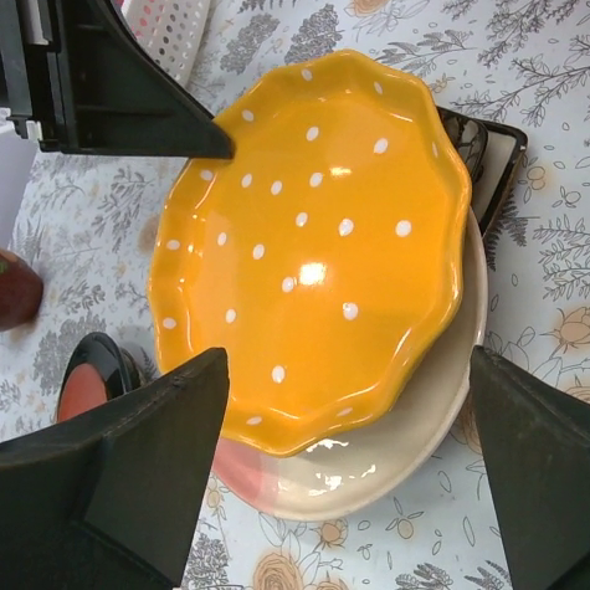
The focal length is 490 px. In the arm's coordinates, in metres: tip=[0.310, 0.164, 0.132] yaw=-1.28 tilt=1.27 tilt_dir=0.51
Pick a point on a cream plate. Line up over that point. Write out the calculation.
Cream plate: pixel (345, 472)
Spot straight below the gripper: (447, 386)
Error right in the image ~ -0.056 m
Error up in the image ~ -0.034 m
Image right, in the arm's axes = (cos(yaw), sin(yaw)) = (cos(-1.28), sin(-1.28)) = (0.287, -0.958)
Image up, in the arm's axes = (-sin(yaw), cos(yaw)) = (0.958, 0.287)
Move = error right * image right + error up * image up = -0.056 * (0.287, -0.958) + (-0.034) * (0.958, 0.287) = (-0.049, 0.044) m
Goal = tip + move = (0.310, 0.164) + (-0.049, 0.044) = (0.261, 0.208) m
Length of the move = sqrt((-0.049)**2 + 0.044**2) = 0.066 m
Already lined up (within 0.02 m)? 0.066 >= 0.02, so no
